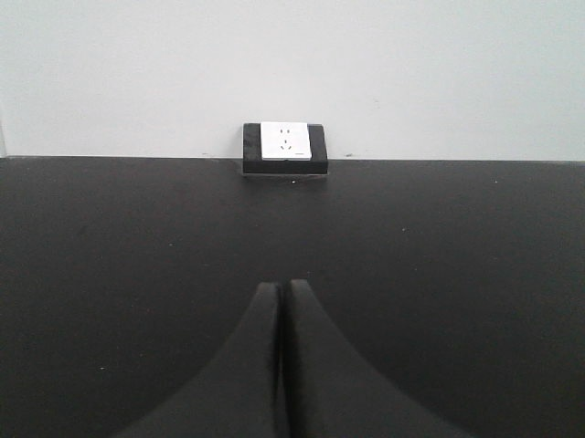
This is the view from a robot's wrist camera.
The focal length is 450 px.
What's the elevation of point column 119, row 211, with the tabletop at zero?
0.0 cm

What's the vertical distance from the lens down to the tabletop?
26.2 cm

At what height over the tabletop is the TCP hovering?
18.7 cm

